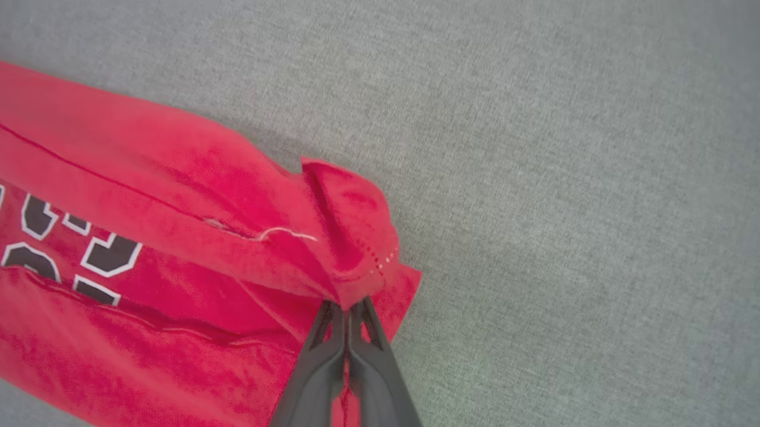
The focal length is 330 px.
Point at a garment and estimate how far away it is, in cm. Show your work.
Pixel: (133, 260)
Edge pixels: (73, 413), (182, 111)
Apparent size = sqrt((182 - 73)^2 + (413 - 111)^2) = 321 px
Real size ≈ 16.6 cm
Distance = focal length * real size / apparent size = 330 * 16.6 / 321 = 17.1 cm
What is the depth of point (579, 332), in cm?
16.1
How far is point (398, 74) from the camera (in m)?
0.182
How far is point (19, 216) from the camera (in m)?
0.187
